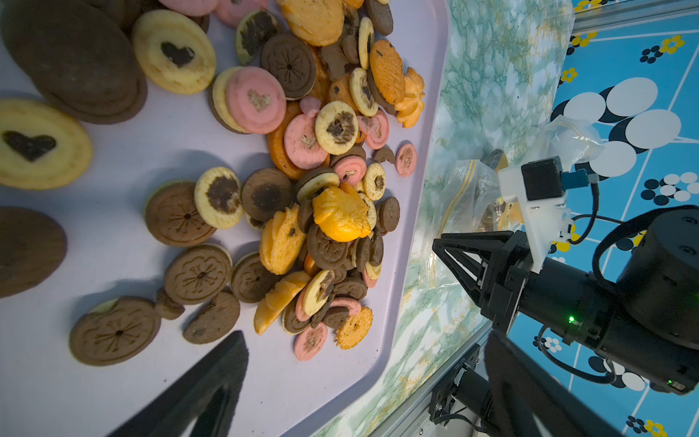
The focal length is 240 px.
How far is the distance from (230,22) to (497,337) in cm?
17.8

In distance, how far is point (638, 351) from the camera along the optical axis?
0.18 meters

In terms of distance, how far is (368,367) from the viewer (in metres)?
0.29

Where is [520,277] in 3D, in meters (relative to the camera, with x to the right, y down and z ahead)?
(0.138, 0.058, 0.211)

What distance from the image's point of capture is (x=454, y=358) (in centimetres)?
50.6

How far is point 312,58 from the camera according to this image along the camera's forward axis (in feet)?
0.47

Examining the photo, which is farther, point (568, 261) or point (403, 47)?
point (568, 261)

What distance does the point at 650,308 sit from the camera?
0.16m

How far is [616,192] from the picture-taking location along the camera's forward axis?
0.58m

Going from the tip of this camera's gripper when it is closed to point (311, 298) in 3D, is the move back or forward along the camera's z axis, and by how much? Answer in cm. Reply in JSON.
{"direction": "forward", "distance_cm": 6.5}

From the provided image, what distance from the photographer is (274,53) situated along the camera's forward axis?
0.443ft

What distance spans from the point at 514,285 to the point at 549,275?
0.131ft

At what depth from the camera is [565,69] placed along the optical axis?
64.5 centimetres

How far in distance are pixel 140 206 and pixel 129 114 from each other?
4.1 centimetres

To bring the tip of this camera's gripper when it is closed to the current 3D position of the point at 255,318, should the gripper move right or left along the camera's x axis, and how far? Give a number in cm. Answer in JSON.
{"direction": "left", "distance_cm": 6.4}

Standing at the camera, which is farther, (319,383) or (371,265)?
(319,383)

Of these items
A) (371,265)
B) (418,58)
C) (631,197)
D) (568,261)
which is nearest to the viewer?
(371,265)

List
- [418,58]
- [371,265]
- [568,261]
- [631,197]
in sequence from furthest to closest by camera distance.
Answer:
[568,261] > [631,197] > [418,58] > [371,265]

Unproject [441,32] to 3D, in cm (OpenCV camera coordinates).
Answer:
(7.8, -15.9, 23.9)

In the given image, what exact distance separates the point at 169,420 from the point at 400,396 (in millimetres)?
395

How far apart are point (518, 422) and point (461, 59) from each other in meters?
0.31

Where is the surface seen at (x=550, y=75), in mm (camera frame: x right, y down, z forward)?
(420, -270, 543)

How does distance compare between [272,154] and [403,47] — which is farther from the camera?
[403,47]

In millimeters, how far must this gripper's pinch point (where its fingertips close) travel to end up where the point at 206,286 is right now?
96

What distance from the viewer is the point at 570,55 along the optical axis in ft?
2.09

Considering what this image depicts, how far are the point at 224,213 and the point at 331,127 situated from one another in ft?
0.26

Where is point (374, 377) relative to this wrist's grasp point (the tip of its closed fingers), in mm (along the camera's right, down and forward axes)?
(16, 140, 194)
